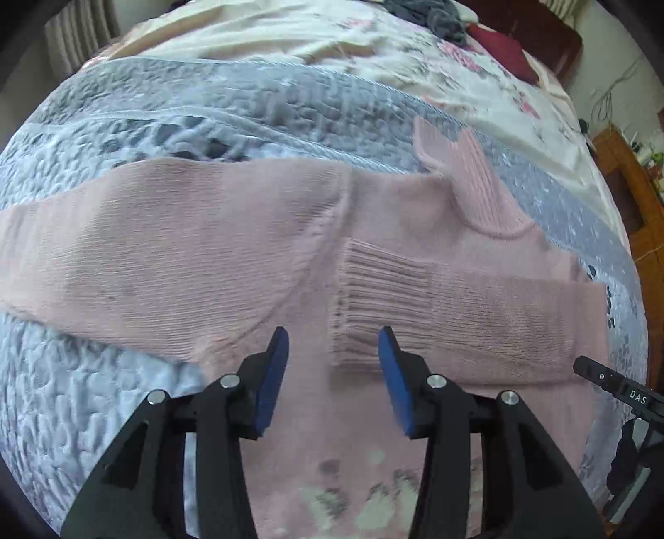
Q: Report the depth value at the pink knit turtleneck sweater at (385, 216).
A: 20.8 cm
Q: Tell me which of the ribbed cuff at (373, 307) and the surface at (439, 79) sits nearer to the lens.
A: the ribbed cuff at (373, 307)
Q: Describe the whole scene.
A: A pink knit sweater with a high collar is spread on a bed, with one sleeve folded across its front and the other stretched out to the left. The bed has a light blue quilted cover and a cream floral sheet, with wooden furniture off to the right. Two black grippers with blue-tipped jaws reach in from the bottom.
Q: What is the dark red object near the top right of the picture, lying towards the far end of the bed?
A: It looks like a dark red pillow or cushion.
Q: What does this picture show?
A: It shows two black grippers with blue tips over a pink sweater that is partly folded on a bed.
